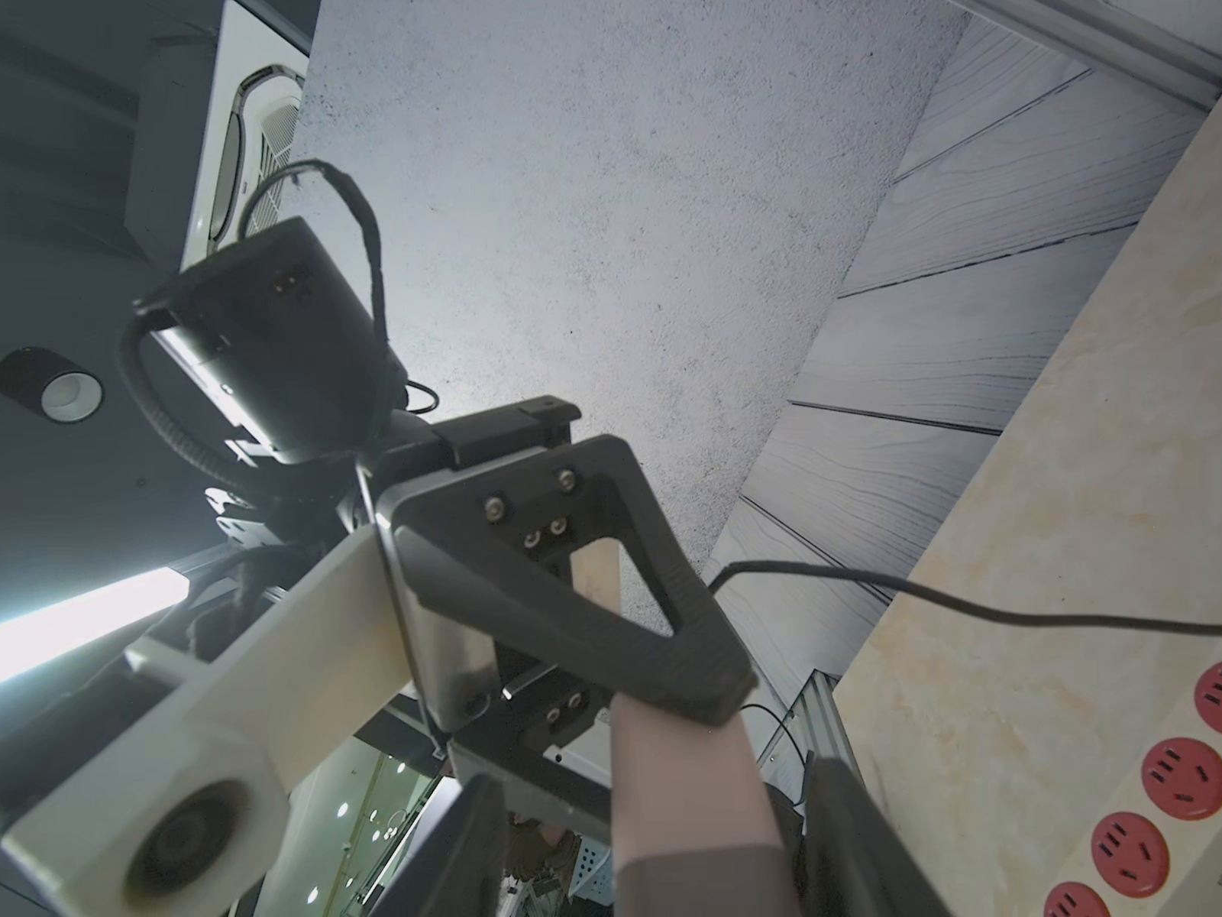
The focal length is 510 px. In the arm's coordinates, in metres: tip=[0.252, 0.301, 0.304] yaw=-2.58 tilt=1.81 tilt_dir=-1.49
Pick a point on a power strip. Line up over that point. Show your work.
Power strip: at (1187, 777)
Spot straight below the gripper: (654, 787)
Gap right in the image ≈ 0.066 m
Gap up in the image ≈ 0.158 m
Image right, in the arm's axes = (cos(yaw), sin(yaw)) = (cos(-2.58), sin(-2.58)) = (-0.846, -0.533)
Image up, in the arm's axes = (-sin(yaw), cos(yaw)) = (0.533, -0.846)
Move = gap right · image right + gap up · image up = 0.066 · (-0.846, -0.533) + 0.158 · (0.533, -0.846) = (0.028, -0.169) m
Goal = tip + move = (0.252, 0.301) + (0.028, -0.169) = (0.280, 0.132) m
Distance to move = √(0.028² + (-0.169)²) = 0.171 m
Already lined up (within 0.02 m)? 0.171 ≥ 0.02, so no
